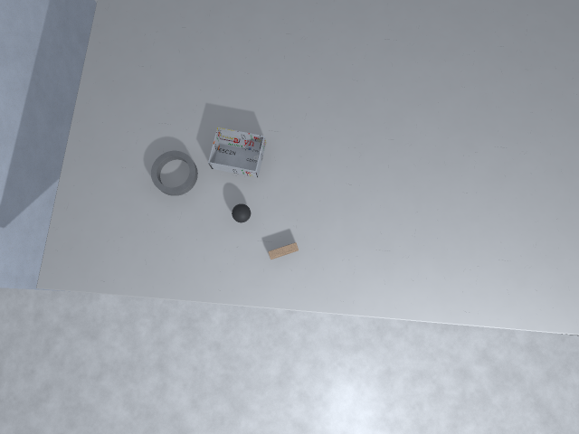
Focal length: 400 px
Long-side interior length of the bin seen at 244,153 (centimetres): 11 cm
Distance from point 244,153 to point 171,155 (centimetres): 17 cm
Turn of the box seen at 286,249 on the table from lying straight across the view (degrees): 18°
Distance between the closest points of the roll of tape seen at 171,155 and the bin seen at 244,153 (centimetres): 3 cm
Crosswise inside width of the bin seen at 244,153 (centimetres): 8 cm
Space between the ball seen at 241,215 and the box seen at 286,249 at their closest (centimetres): 8 cm
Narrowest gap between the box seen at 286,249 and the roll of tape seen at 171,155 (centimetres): 24 cm
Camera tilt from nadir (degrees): 12°
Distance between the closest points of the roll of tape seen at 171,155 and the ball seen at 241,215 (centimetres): 11 cm
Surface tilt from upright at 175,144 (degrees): 90°
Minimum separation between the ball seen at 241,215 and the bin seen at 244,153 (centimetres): 7 cm
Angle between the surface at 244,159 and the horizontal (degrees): 0°
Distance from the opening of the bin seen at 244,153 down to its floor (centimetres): 4 cm
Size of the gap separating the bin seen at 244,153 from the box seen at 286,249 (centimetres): 18 cm
